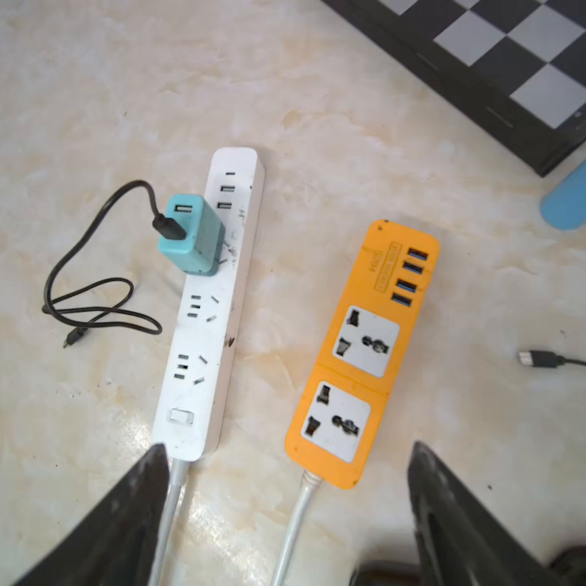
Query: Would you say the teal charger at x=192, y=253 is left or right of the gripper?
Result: left
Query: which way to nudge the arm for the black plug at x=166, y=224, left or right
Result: left
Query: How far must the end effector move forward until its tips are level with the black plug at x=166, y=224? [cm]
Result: 12.9
